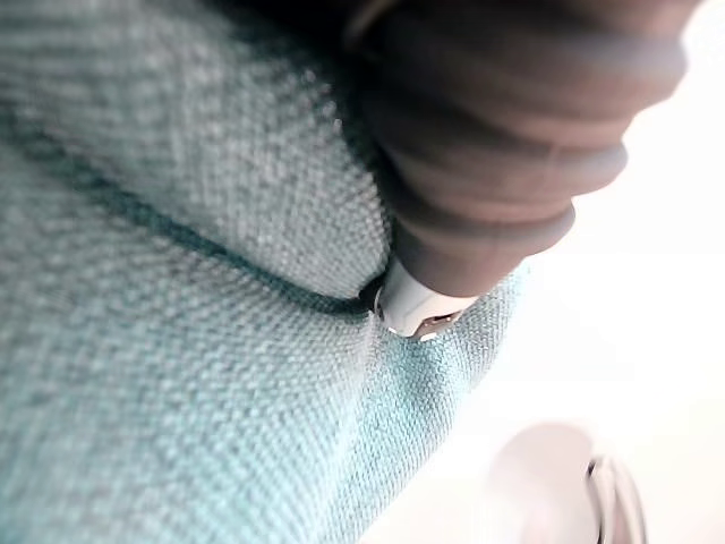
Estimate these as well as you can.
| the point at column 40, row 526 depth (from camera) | 4 cm |
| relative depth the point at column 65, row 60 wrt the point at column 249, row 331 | -3 cm |
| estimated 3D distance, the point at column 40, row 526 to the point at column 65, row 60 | 6 cm |
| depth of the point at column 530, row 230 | 7 cm |
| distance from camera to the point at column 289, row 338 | 7 cm |
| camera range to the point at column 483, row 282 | 8 cm |
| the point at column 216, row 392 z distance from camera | 6 cm |
